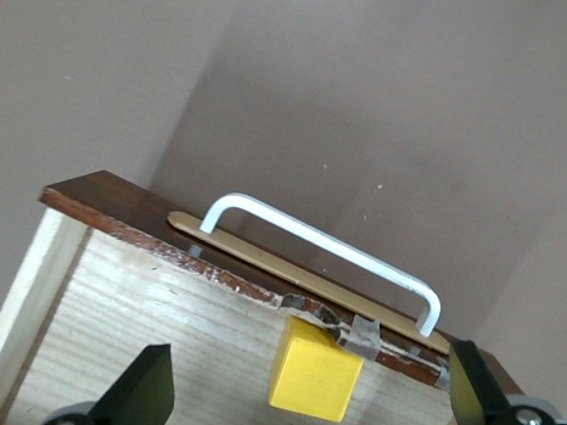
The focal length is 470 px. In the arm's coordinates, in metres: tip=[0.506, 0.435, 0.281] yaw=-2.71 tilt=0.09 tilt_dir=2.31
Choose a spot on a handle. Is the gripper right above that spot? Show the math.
Handle: pixel (327, 246)
Where the gripper would land: (316, 228)
Gap right in the image: about 0.007 m
Gap up in the image: about -0.012 m
Image right, in the arm's axes = (cos(yaw), sin(yaw)) = (cos(-2.71), sin(-2.71)) = (-0.908, -0.418)
Image up, in the arm's axes = (-sin(yaw), cos(yaw)) = (0.418, -0.908)
Move = gap right * image right + gap up * image up = 0.007 * (-0.908, -0.418) + (-0.012) * (0.418, -0.908) = (-0.011, 0.008) m
Goal = tip + move = (0.506, 0.435) + (-0.011, 0.008) = (0.495, 0.443) m
Distance to move = sqrt((-0.011)^2 + 0.008^2) = 0.014 m
Lined up (within 0.02 m)? 0.014 < 0.02, so yes
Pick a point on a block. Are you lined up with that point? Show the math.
Block: pixel (313, 372)
Where the gripper would land: (316, 228)
Gap right in the image: about -0.004 m
Gap up in the image: about -0.085 m
Image right, in the arm's axes = (cos(yaw), sin(yaw)) = (cos(-2.71), sin(-2.71)) = (-0.908, -0.418)
Image up, in the arm's axes = (-sin(yaw), cos(yaw)) = (0.418, -0.908)
Move = gap right * image right + gap up * image up = -0.004 * (-0.908, -0.418) + (-0.085) * (0.418, -0.908) = (-0.032, 0.079) m
Goal = tip + move = (0.506, 0.435) + (-0.032, 0.079) = (0.474, 0.514) m
Distance to move = sqrt((-0.032)^2 + 0.079^2) = 0.085 m
Lined up (within 0.02 m)? 0.085 >= 0.02, so no
